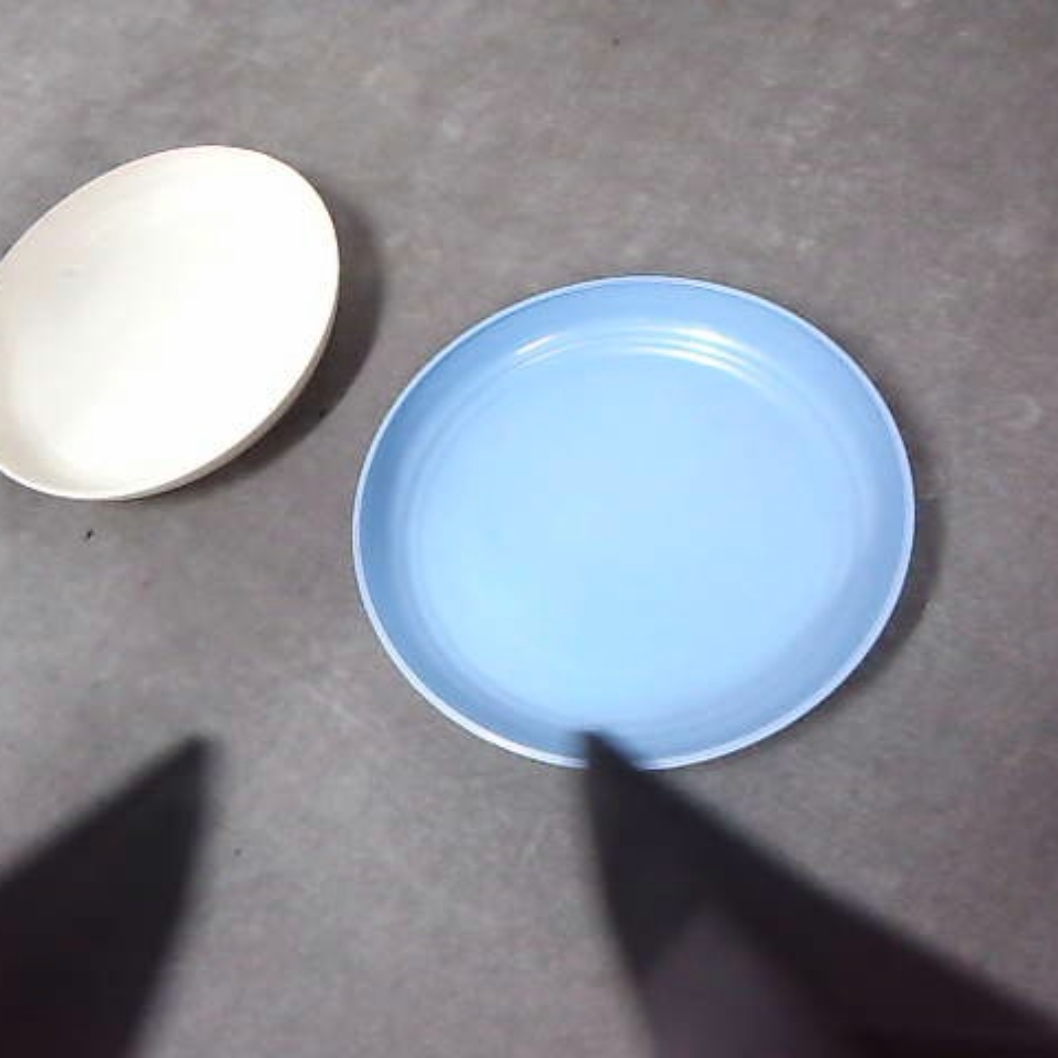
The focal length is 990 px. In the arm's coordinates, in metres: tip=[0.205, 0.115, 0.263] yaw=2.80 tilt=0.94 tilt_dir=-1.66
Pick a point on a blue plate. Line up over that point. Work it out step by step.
Blue plate: at (633, 512)
Spot straight below the gripper: (628, 974)
Error right in the image ≈ 0.021 m
Error up in the image ≈ 0.160 m
Image right, in the arm's axes = (cos(yaw), sin(yaw)) = (cos(2.80), sin(2.80)) = (-0.942, 0.335)
Image up, in the arm's axes = (-sin(yaw), cos(yaw)) = (-0.335, -0.942)
Move = error right × image right + error up × image up = 0.021 × (-0.942, 0.335) + 0.160 × (-0.335, -0.942) = (-0.073, -0.144) m
New position = tip + move = (0.205, 0.115) + (-0.073, -0.144) = (0.132, -0.029) m
Length of the move = √((-0.073)² + (-0.144)²) = 0.161 m
Already lined up (within 0.02 m)? 0.161 ≥ 0.02, so no
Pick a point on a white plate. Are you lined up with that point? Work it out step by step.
White plate: at (155, 320)
Spot straight below the gripper: (628, 974)
Error right in the image ≈ -0.196 m
Error up in the image ≈ 0.302 m
Image right, in the arm's axes = (cos(yaw), sin(yaw)) = (cos(2.80), sin(2.80)) = (-0.942, 0.335)
Image up, in the arm's axes = (-sin(yaw), cos(yaw)) = (-0.335, -0.942)
Move = error right × image right + error up × image up = -0.196 × (-0.942, 0.335) + 0.302 × (-0.335, -0.942) = (0.083, -0.350) m
New position = tip + move = (0.205, 0.115) + (0.083, -0.350) = (0.288, -0.235) m
Length of the move = √(0.083² + (-0.350)²) = 0.360 m
Lined up (within 0.02 m)? 0.360 ≥ 0.02, so no
